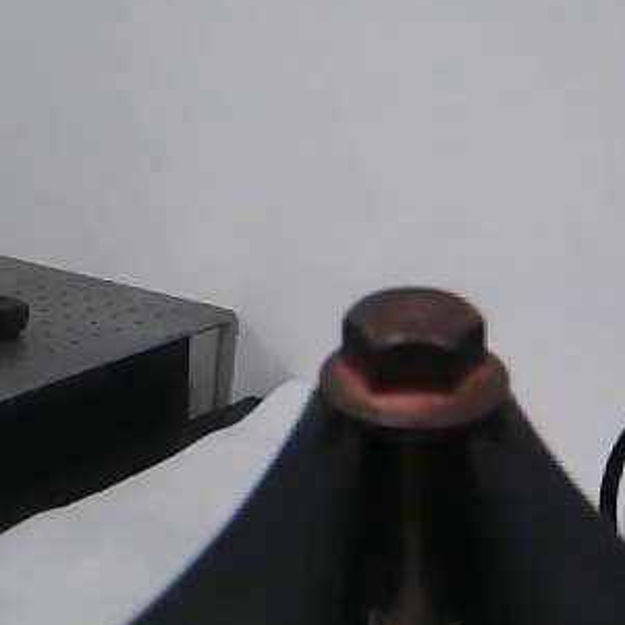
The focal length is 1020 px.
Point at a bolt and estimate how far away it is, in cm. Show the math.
Position in the image: (410, 337)
Endpoints: (343, 340), (484, 340)
Span in pixels = 484 - 343 = 141 px
Real span ≈ 1.5 cm
Distance = focal length × real span / span in pixels = 1020 × 1.5 / 141 = 10.9 cm
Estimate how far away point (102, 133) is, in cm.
91.3
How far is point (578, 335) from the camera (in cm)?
75.8
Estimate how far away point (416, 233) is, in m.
0.803
